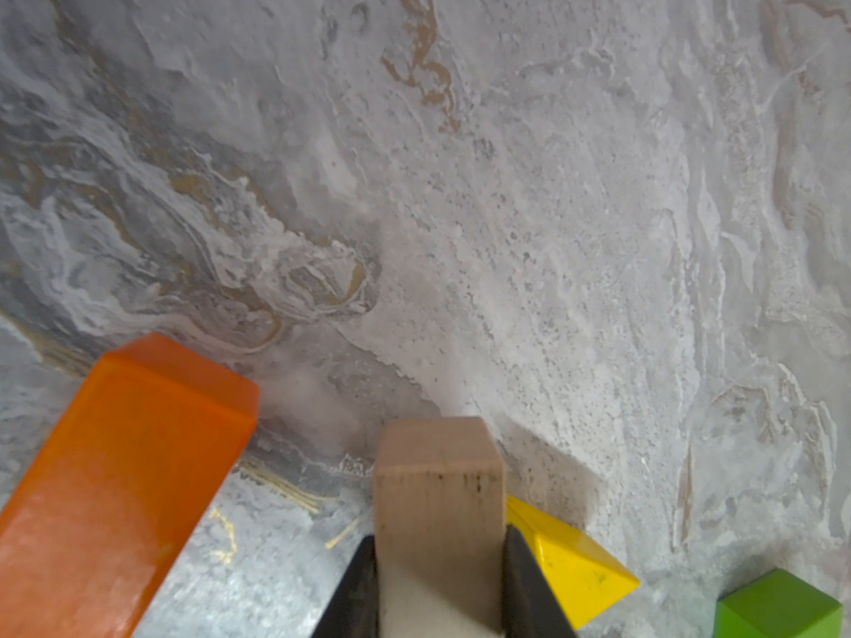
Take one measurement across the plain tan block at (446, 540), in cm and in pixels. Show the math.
True span: about 2.8 cm
Endpoints: (375, 542), (504, 539)
Span in the image = sqrt((504 - 375)^2 + (542 - 539)^2) = 129 px
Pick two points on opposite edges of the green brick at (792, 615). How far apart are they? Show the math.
True span: about 6.5 cm
Endpoints: (716, 615), (842, 615)
Span in the image = 842 - 716 = 126 px
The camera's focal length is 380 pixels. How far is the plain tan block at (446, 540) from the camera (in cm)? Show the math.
Depth = focal length * true span / span in the image = 380 * 2.8 / 129 = 8.2 cm
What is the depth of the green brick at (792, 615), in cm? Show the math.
Depth = focal length * true span / span in the image = 380 * 6.5 / 126 = 19.6 cm
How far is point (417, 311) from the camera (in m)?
0.117
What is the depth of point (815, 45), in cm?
17.6
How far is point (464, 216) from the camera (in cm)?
11.9
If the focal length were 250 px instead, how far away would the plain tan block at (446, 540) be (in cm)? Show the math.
Depth = focal length * true span / span in the image = 250 * 2.8 / 129 = 5.4 cm
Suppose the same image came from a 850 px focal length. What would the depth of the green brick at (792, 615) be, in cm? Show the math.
Depth = focal length * true span / span in the image = 850 * 6.5 / 126 = 43.8 cm
